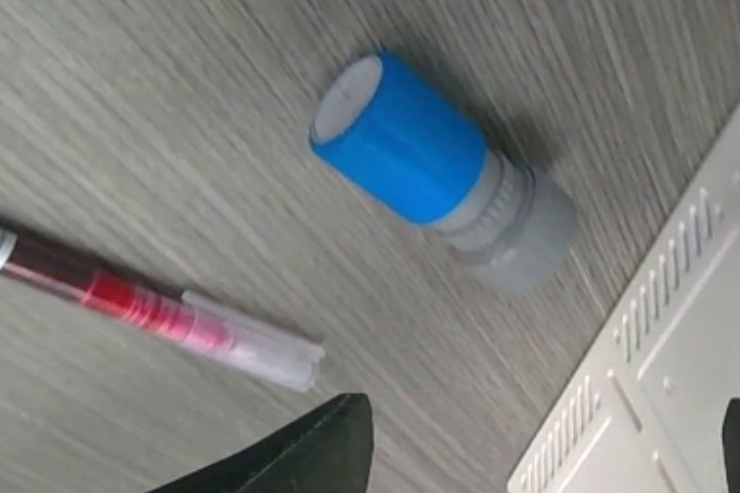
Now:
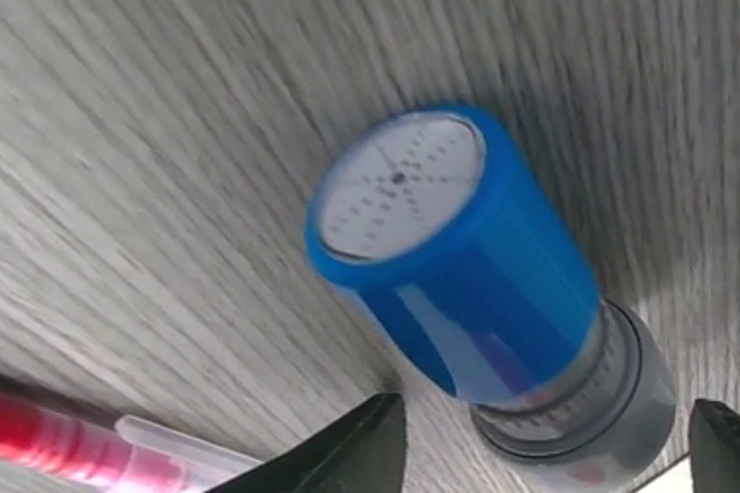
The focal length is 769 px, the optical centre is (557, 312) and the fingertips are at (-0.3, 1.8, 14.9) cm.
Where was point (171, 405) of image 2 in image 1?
[215, 279]
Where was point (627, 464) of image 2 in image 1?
[544, 254]
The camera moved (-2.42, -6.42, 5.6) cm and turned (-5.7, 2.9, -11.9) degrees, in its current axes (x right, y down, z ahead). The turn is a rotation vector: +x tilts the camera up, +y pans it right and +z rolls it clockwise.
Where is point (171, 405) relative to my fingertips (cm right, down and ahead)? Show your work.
In image 1: (215, 279)
Lens distortion: small
Without the rotation = (215, 279) rotated by (5.7, -2.9, 11.9) degrees = (185, 124)
Parallax in y = 124 − 405 = -281 px
Pixels from centre = 124 − 312 = -188 px
Depth = (focal length × move down − pixels from centre × move ahead) ÷ parallax = (769 × (-6.42) − (-188) × 5.6) ÷ (-281) = (-4936.98 − (-1052.8)) ÷ (-281) = -3884.18 ÷ (-281) = 13.8 cm
Right of the camera = (x − centre x) × depth ÷ focal length = (171 − 557) × 13.8 ÷ 769 = -6.9 cm
Down from the camera = (y − centre y) × depth ÷ focal length = (405 − 312) × 13.8 ÷ 769 = 1.7 cm
Offset = (right, down, depth) − fingertips = (-6.9, 1.7, 13.8) − (-0.3, 1.8, 14.9) = (-6.6, -0.1, -1.1) cm
Between the fingers? no
